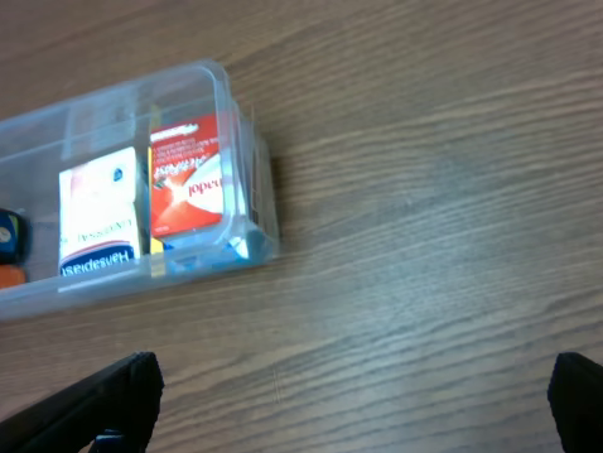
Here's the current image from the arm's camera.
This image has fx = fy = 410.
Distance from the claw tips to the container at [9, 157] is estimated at 0.381m.
